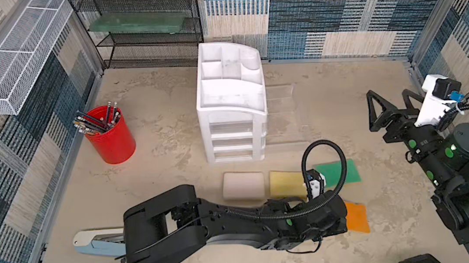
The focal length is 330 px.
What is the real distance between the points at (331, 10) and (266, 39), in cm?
24.8
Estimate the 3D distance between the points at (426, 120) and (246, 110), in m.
0.37
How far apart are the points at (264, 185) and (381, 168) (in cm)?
34.8
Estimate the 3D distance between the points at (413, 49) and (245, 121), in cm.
78.9
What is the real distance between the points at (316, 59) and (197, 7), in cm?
50.7
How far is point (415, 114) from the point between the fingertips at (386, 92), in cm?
10.1
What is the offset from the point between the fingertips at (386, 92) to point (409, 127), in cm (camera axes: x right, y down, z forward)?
0.4, 6.3, -8.2
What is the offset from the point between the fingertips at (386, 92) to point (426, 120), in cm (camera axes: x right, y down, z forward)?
3.5, 5.0, -8.5
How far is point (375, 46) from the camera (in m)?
1.24
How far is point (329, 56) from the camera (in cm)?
127.5
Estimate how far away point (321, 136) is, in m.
1.03
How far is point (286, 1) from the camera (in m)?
1.08
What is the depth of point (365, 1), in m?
1.09
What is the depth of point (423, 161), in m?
0.56
